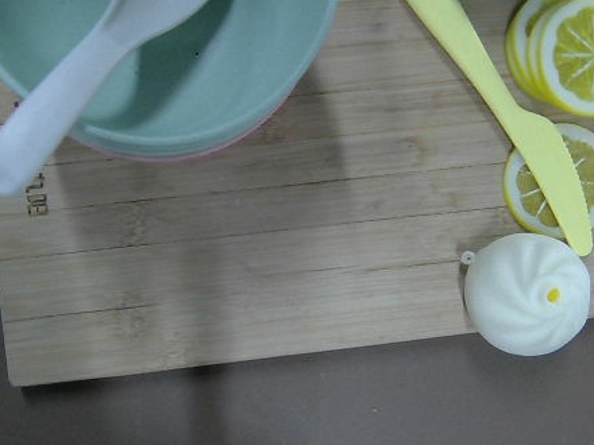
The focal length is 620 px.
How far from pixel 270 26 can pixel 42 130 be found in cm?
10.9

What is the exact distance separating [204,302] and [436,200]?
132 mm

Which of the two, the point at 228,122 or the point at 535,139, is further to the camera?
the point at 535,139

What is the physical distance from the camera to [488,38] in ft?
1.11

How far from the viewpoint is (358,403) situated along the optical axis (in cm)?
32.6

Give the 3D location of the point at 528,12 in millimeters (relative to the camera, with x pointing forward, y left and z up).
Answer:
(331, -117, 106)

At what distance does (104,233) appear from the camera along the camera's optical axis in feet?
1.02

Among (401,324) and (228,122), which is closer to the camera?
(228,122)

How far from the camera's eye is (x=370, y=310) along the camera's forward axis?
32.5 cm

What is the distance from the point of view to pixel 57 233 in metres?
0.31

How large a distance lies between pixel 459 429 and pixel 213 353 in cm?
13.6

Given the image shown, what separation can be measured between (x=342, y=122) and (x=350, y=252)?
0.07m

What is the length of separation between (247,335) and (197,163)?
0.09m

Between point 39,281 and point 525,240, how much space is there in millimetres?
241

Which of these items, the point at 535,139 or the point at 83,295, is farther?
the point at 535,139

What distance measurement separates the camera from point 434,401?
330mm

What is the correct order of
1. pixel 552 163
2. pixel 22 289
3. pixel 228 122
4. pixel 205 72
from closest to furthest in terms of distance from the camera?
pixel 228 122, pixel 205 72, pixel 22 289, pixel 552 163

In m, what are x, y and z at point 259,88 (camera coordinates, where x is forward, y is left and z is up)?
(0.249, 0.015, 0.053)

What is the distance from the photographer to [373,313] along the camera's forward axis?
325 mm

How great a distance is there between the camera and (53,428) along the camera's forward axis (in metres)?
0.31

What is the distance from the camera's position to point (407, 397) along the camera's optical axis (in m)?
0.33

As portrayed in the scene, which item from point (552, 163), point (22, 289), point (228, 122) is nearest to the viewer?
point (228, 122)

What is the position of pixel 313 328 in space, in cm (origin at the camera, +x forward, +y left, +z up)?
(32.1, -0.9, -5.5)
